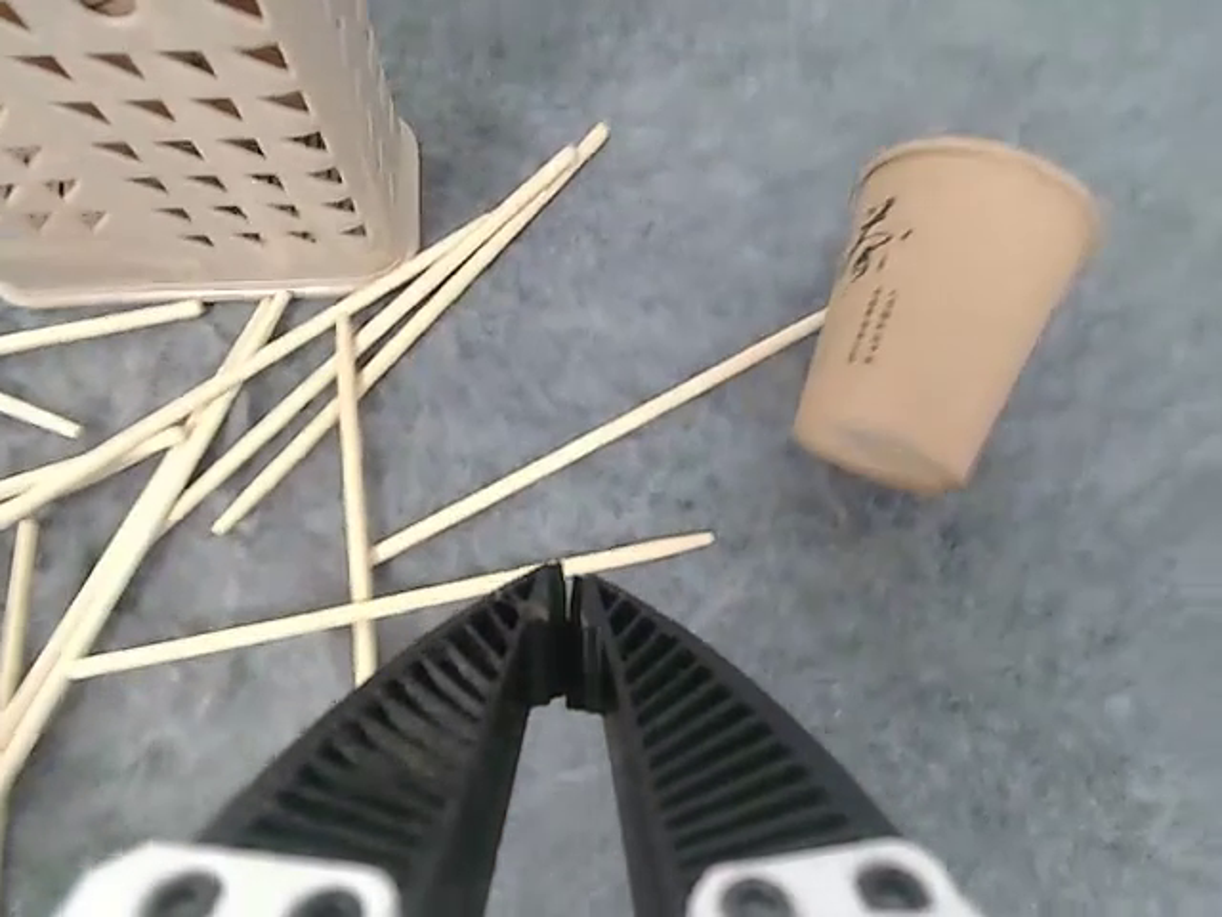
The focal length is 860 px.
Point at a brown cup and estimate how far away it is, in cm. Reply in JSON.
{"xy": [974, 234], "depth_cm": 24.8}
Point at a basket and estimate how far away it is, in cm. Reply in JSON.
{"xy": [201, 148], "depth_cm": 22.3}
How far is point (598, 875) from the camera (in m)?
0.253
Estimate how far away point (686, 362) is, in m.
0.301
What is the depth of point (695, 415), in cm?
29.5
